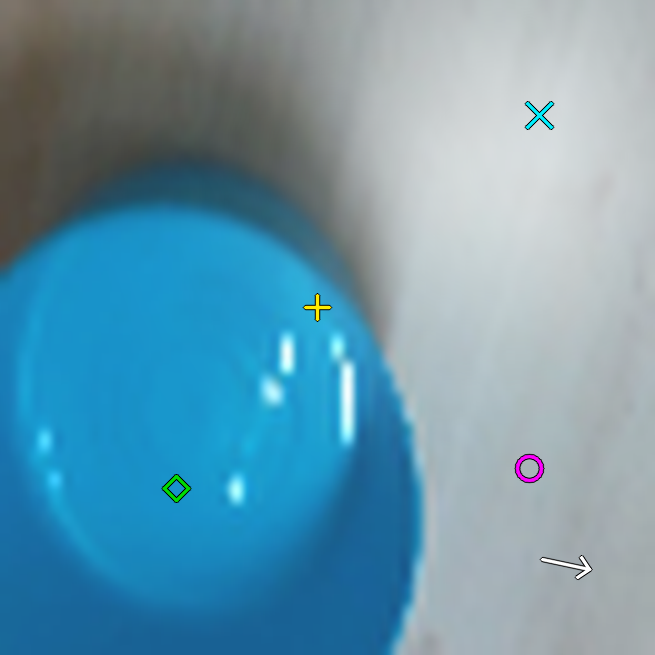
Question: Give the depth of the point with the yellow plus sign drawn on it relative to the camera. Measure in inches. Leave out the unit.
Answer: 13.2

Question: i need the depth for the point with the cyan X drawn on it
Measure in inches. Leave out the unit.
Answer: 12.6

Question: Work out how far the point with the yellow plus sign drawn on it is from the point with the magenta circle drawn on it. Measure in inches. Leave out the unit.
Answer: 2.8

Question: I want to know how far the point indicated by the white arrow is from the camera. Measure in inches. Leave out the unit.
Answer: 14.2

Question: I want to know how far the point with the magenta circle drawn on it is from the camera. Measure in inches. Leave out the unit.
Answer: 13.8

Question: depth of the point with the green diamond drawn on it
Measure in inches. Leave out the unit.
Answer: 14.1

